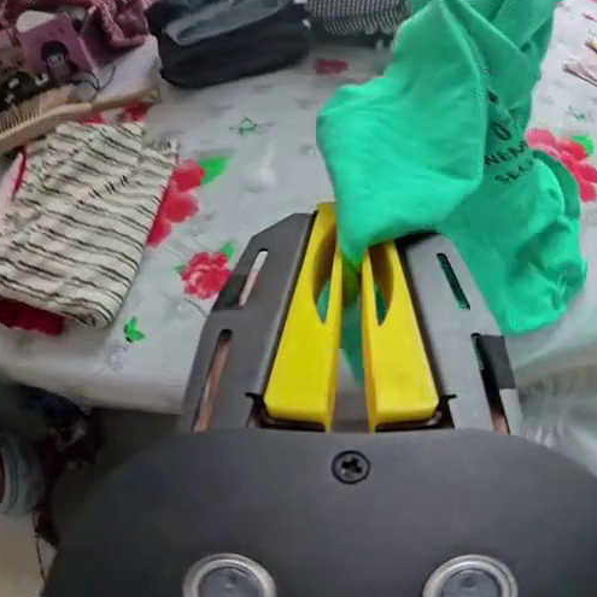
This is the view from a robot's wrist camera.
pixel of the flowered bed sheet ... [259, 170]
striped folded garment (x, y) ... [78, 223]
Distance (pixel [566, 153], pixel [243, 491]) ... 753 mm
